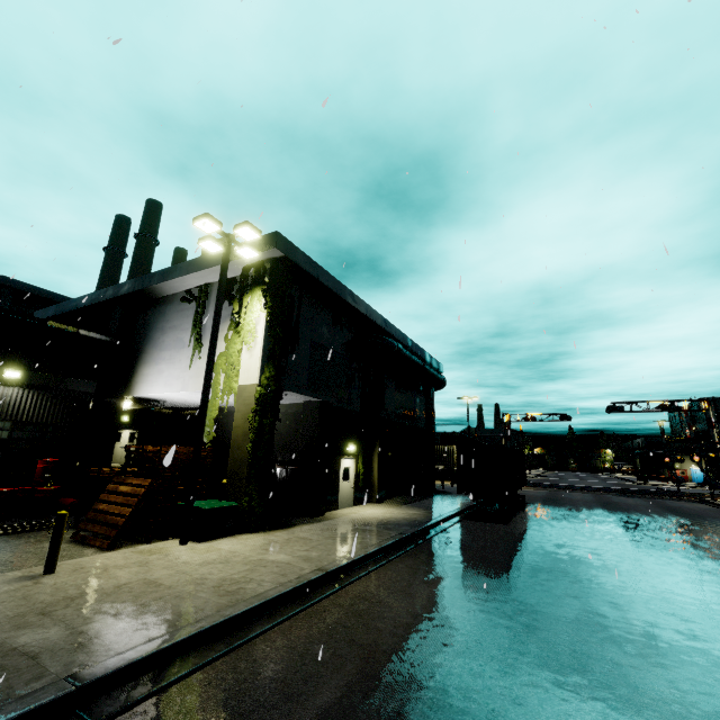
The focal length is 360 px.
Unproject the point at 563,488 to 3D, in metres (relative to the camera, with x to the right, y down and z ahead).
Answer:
(21.36, 13.55, 37.88)

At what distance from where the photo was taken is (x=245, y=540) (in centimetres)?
1087

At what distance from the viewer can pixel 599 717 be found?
4.28m

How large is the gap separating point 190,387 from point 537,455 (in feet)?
249

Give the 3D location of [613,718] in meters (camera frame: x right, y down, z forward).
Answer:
(3.01, 4.25, 4.27)

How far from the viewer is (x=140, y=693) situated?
4262 millimetres

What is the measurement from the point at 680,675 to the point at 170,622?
7592 mm

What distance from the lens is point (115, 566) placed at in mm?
8086

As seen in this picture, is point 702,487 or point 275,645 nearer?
point 275,645

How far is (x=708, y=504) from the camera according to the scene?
2923 cm

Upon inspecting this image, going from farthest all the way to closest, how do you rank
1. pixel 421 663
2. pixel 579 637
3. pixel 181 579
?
pixel 181 579, pixel 579 637, pixel 421 663

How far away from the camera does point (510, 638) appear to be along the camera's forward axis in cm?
609

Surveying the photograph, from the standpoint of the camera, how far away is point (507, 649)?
572cm

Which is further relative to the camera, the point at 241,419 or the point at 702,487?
the point at 702,487

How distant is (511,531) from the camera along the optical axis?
15.3 m

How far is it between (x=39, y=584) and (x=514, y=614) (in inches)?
361

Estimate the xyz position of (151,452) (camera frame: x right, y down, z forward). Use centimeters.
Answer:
(-660, 293, 1138)

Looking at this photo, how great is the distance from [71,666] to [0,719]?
3.10 ft

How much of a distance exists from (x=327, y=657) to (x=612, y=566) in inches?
382

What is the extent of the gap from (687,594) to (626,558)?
10.8 feet

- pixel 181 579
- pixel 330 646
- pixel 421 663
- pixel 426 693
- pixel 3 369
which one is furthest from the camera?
pixel 3 369

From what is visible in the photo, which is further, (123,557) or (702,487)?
(702,487)

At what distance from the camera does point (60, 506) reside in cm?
1430
